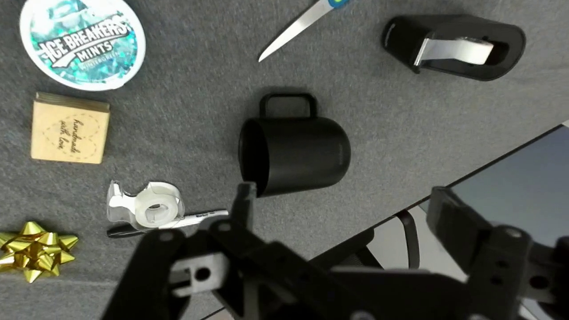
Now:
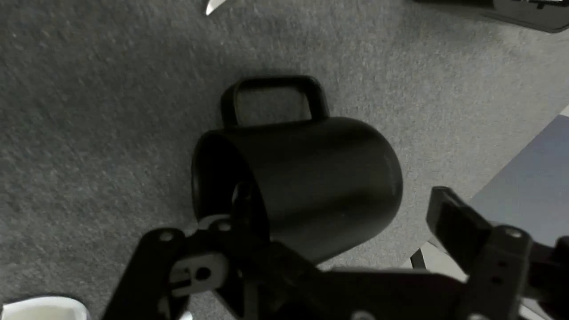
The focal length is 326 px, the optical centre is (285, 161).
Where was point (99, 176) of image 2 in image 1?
[197, 131]
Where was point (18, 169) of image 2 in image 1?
[167, 123]
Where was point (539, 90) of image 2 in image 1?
[519, 110]
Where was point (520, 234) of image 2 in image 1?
on the gripper
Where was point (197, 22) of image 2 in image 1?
[253, 65]
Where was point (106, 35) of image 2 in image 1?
[212, 70]
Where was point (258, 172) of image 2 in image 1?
[269, 142]
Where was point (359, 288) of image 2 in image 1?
on the gripper
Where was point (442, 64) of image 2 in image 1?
[413, 87]
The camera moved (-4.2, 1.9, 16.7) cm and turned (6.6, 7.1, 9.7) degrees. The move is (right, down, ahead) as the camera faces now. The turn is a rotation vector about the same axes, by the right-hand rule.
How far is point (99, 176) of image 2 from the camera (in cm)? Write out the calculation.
Same point in image 1: (197, 131)
Lens distortion: small
With the camera's turn undone = (197, 131) rotated by (-6.6, -7.1, -9.7) degrees = (151, 187)
Shift in x = 151 - 99 = 52 px
Pixels from centre = 151 - 285 = -134 px
Depth = (focal length × move right - pixels from centre × move ahead) / shift = (326 × (-4.2) - (-134) × 16.7) / 52 = (-1369.2 - (-2237.8)) / 52 = 868.6 / 52 = 16.7 cm
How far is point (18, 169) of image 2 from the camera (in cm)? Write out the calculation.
Same point in image 1: (167, 123)
Lens distortion: small
With the camera's turn undone = (167, 123) rotated by (-6.6, -7.1, -9.7) degrees = (118, 185)
Shift in x = 118 - 18 = 100 px
Pixels from centre = 118 - 285 = -167 px
Depth = (focal length × move right - pixels from centre × move ahead) / shift = (326 × (-4.2) - (-167) × 16.7) / 100 = (-1369.2 - (-2788.9)) / 100 = 1419.7 / 100 = 14.2 cm
